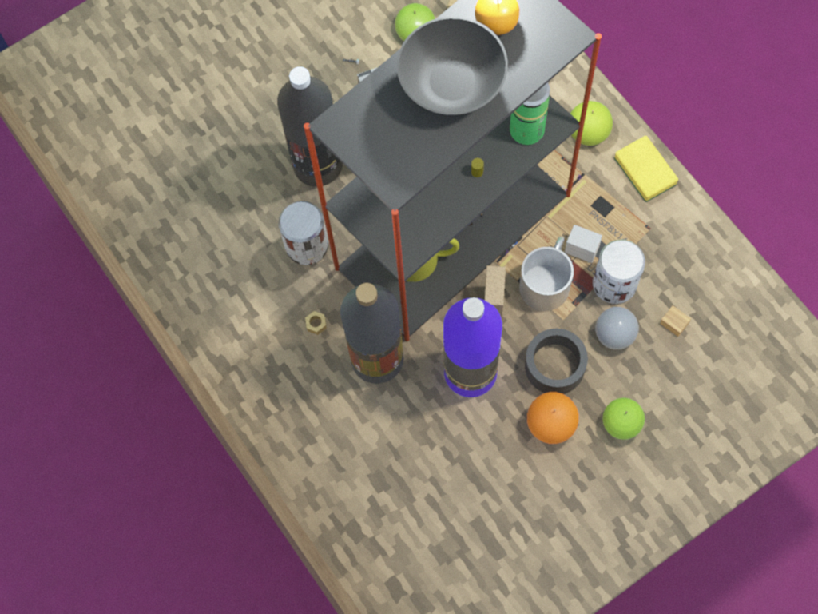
Seen from the camera, the surface at column 728, row 437 lies at a depth of 2.2 metres.
The camera is separated from the surface at column 528, row 412 by 2.2 metres.
Straight-line distance, the block seen at column 583, row 244 to the bottle seen at column 471, row 346: 0.4 metres.
The z-distance from the camera to the nut seen at column 318, row 328 is 2.3 metres.
